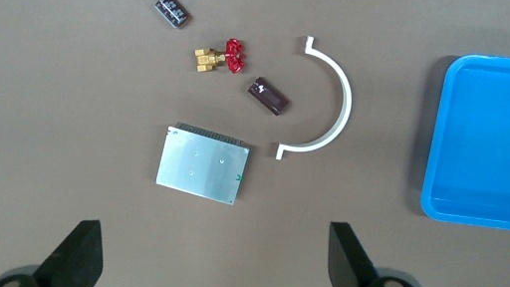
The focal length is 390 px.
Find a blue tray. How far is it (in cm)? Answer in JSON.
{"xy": [489, 177], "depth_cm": 61.5}
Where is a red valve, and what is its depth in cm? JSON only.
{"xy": [234, 57], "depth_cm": 57.0}
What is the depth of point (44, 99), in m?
0.644
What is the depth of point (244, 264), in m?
0.672
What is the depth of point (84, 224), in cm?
14.6
